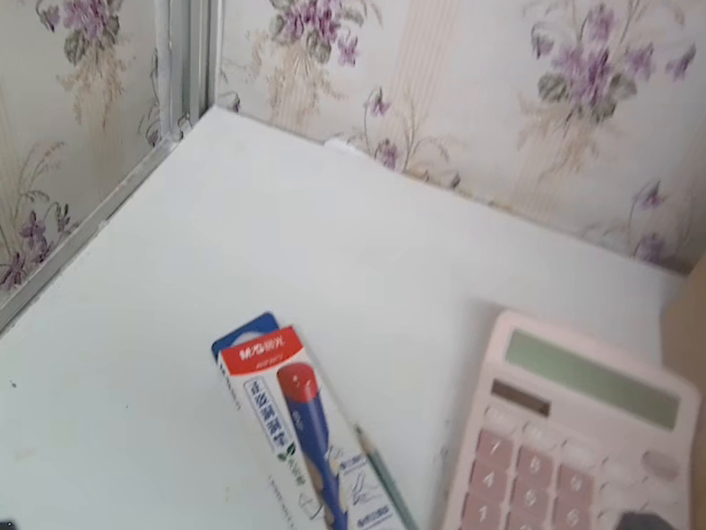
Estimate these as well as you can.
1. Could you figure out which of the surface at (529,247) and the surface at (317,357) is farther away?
The surface at (529,247).
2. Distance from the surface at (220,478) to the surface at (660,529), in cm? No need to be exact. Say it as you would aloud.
Twenty-six centimetres.
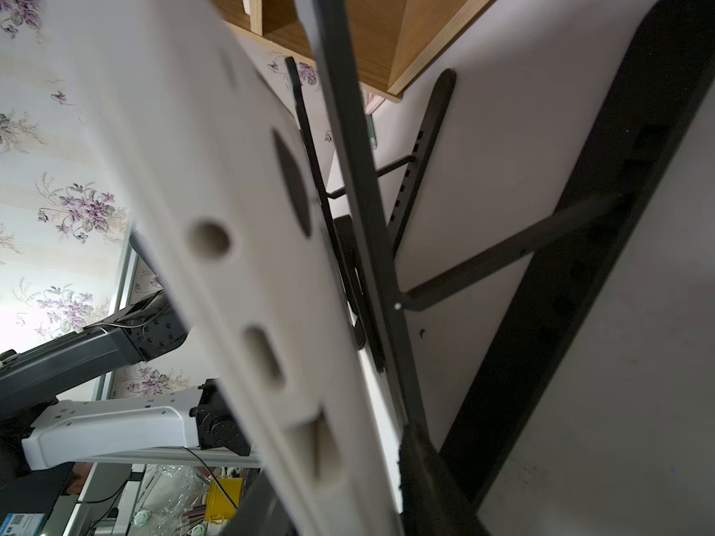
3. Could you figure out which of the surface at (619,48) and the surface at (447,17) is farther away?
The surface at (447,17).
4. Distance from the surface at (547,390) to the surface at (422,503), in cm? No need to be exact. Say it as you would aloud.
Eight centimetres.
